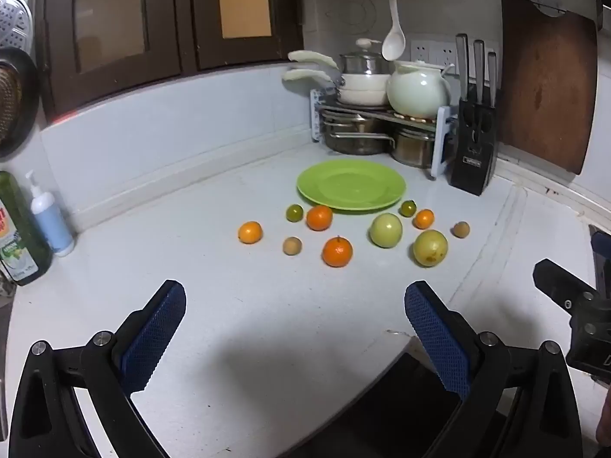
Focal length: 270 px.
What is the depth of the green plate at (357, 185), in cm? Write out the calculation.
True span ≈ 21.6 cm
Edge pixels: (297, 182), (405, 186)
Span in pixels = sqrt((405 - 297)^2 + (186 - 182)^2) = 108 px
Depth = focal length * true span / span in pixels = 270 * 21.6 / 108 = 54.0 cm
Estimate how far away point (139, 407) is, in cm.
17.3
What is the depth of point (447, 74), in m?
0.58
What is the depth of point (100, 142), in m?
0.44
